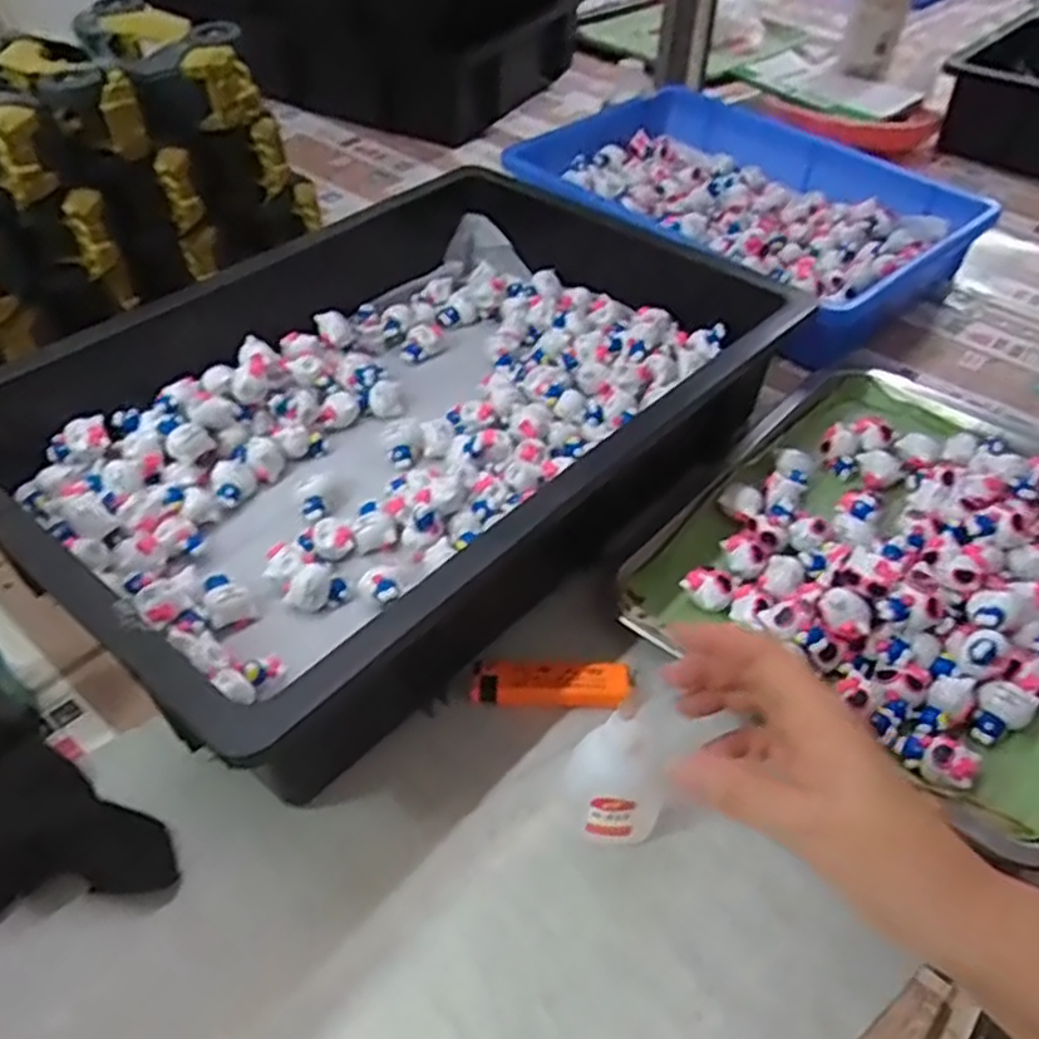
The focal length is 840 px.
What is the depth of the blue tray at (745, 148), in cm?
74.7
